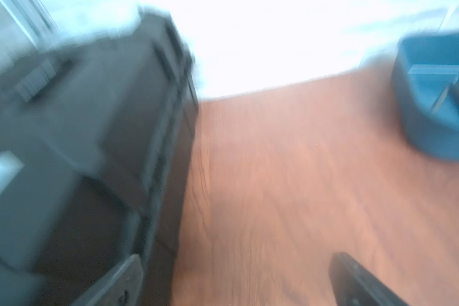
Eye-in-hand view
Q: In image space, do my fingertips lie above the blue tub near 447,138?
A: no
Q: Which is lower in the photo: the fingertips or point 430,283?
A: point 430,283
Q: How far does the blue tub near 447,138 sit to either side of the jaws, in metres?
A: 0.249 to the right
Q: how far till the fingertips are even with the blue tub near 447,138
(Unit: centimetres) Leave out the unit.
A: 15.4
